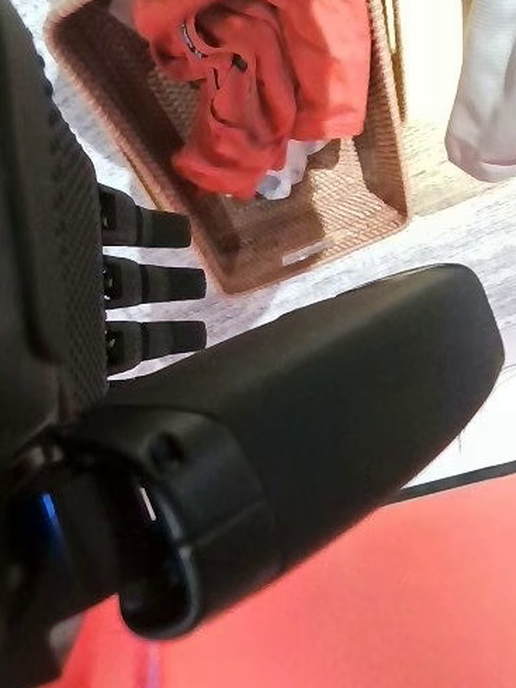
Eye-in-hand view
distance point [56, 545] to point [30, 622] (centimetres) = 1
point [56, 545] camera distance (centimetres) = 5
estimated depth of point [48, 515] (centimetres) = 5
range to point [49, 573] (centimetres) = 5
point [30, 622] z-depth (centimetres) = 5
